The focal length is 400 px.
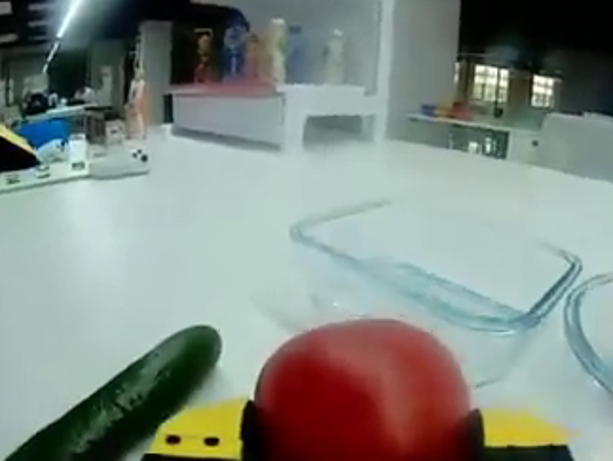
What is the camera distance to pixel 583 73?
2.783 m

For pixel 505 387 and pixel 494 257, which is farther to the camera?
pixel 494 257

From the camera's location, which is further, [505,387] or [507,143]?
[507,143]

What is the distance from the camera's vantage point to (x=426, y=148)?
3.627 ft

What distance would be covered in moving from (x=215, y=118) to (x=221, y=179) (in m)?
0.577

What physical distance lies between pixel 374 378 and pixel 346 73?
122.5 cm

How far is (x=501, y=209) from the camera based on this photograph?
553 mm

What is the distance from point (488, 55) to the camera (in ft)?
11.060

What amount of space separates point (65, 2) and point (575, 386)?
6.419 metres

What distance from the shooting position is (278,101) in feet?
3.179

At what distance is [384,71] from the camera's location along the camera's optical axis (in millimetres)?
1140

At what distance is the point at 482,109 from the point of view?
3.576 metres

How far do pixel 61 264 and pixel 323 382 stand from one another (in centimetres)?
37.7

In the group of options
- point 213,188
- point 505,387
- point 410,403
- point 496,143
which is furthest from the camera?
point 496,143

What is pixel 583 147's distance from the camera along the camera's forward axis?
0.883 metres

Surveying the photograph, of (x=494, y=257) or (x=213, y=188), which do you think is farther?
(x=213, y=188)

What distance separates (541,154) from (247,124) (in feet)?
2.803

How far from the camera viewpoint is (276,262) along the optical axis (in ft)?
1.261

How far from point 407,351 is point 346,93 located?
1069mm

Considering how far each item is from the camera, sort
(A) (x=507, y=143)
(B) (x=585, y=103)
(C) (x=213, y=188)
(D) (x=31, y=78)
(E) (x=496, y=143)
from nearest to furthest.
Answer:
1. (C) (x=213, y=188)
2. (A) (x=507, y=143)
3. (E) (x=496, y=143)
4. (B) (x=585, y=103)
5. (D) (x=31, y=78)

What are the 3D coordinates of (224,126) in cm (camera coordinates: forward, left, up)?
(118.4, 25.6, 31.7)

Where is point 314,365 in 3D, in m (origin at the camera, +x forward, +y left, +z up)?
(0.096, -0.001, -0.034)

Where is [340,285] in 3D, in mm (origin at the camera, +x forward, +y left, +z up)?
(269, -23, -37)
